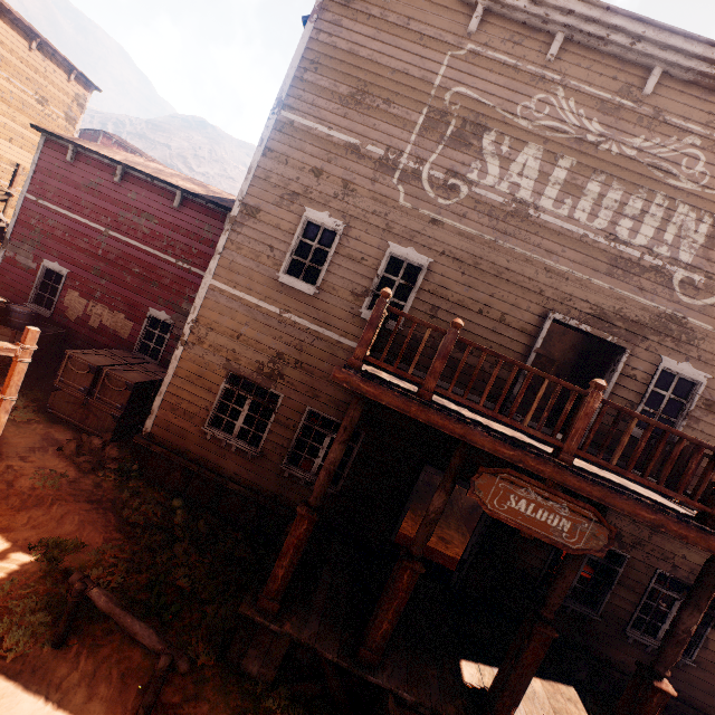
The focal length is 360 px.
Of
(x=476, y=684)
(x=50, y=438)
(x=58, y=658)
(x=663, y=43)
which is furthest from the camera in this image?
(x=50, y=438)

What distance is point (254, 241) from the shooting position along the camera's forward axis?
8.00 metres

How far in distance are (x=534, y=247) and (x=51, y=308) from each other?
14.3 metres

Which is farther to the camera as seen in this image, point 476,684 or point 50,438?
point 50,438

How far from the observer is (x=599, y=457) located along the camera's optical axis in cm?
447

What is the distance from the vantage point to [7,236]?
1176cm

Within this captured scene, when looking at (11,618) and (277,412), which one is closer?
(11,618)

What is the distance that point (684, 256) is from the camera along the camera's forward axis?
715cm

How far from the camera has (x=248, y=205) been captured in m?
7.98

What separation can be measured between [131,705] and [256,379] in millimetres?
5311

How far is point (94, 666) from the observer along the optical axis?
4.63 m

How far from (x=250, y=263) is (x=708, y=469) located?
8370mm

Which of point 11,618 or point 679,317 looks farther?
point 679,317

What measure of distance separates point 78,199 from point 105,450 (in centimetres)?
847

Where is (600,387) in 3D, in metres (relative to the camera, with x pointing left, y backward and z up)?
(-2.99, -4.40, -0.36)

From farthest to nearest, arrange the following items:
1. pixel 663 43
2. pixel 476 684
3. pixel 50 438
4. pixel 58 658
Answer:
1. pixel 50 438
2. pixel 663 43
3. pixel 476 684
4. pixel 58 658

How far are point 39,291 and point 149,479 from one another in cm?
821

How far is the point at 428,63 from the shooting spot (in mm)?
7512

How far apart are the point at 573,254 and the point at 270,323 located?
258 inches

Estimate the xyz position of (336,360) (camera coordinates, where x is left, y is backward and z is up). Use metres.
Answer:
(0.46, -7.90, -0.06)

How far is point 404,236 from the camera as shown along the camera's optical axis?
766cm

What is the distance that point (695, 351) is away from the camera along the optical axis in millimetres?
7180

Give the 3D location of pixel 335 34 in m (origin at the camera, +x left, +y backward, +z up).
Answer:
(0.47, -7.67, 6.94)
